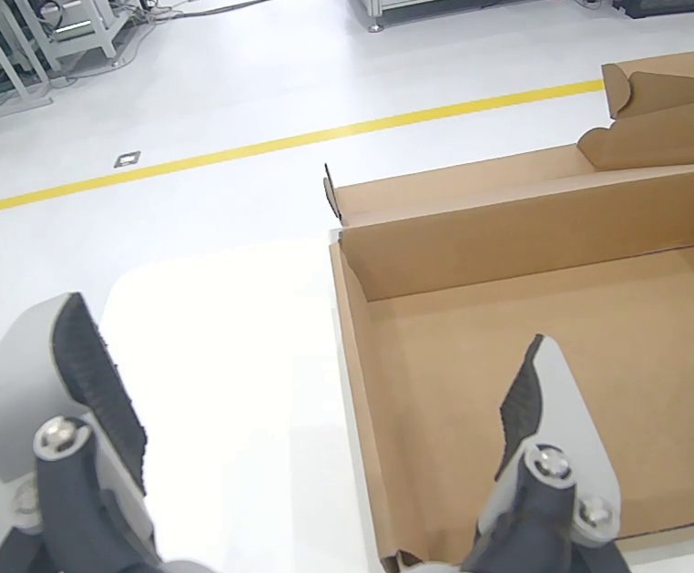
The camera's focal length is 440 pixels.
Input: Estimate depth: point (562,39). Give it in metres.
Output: I'd estimate 2.391 m.
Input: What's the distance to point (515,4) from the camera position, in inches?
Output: Approximately 111.4 in.
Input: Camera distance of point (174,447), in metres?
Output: It's 0.295 m away.
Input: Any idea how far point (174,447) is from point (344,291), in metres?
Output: Estimated: 0.165 m.
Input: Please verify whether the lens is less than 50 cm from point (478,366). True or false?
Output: True.
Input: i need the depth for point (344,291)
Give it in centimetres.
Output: 28.3 cm or so.
